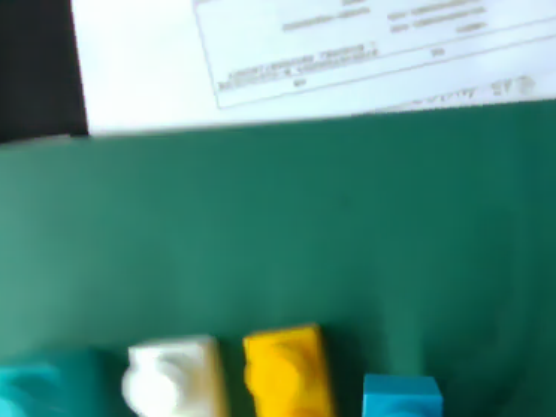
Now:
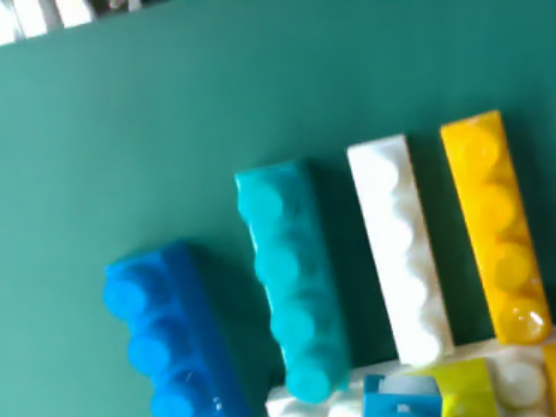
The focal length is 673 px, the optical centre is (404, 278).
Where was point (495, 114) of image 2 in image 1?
[310, 329]
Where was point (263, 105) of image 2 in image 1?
[49, 284]
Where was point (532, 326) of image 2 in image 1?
out of view
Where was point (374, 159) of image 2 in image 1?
[148, 372]
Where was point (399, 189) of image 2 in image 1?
[178, 408]
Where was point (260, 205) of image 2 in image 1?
out of view
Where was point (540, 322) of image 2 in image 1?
out of view
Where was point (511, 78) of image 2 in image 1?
[339, 288]
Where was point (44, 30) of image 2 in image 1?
out of view
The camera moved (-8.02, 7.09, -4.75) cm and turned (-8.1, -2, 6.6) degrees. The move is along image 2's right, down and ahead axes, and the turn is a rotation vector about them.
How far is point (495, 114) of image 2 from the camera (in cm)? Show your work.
Match in image 1: (310, 329)
Lens distortion: small
With the camera's turn undone = (310, 329) rotated by (8.1, 2, -6.6) degrees = (335, 243)
Disparity in x = 335 − 495 = -160 px
Pixels from centre = 335 − 404 = -69 px
Depth = (focal length × move right − pixels from centre × move ahead) ÷ disparity = (673 × (-8.02) − (-69) × (-4.75)) ÷ (-160) = (-5397.46 − 327.75) ÷ (-160) = -5725.21 ÷ (-160) = 35.8 cm
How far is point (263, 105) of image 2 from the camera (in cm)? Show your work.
Match in image 1: (49, 284)
Lens distortion: small
With the camera's turn undone = (49, 284) rotated by (8.1, 2, -6.6) degrees = (75, 228)
Disparity in x = 75 − 263 = -188 px
Pixels from centre = 75 − 404 = -329 px
Depth = (focal length × move right − pixels from centre × move ahead) ÷ disparity = (673 × (-8.02) − (-329) × (-4.75)) ÷ (-188) = (-5397.46 − 1562.75) ÷ (-188) = -6960.21 ÷ (-188) = 37.0 cm
